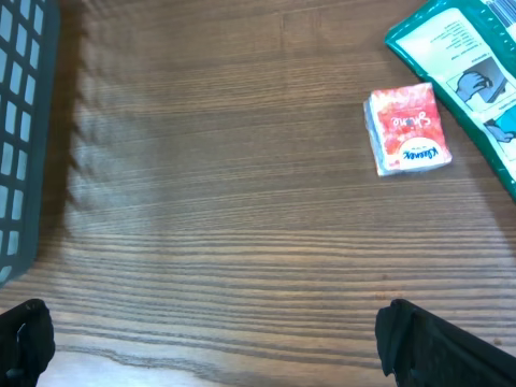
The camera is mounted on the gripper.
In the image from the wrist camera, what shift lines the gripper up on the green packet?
Slide 23.1 centimeters right and 5.5 centimeters up.

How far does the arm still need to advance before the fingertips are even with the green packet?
26.2 centimeters forward.

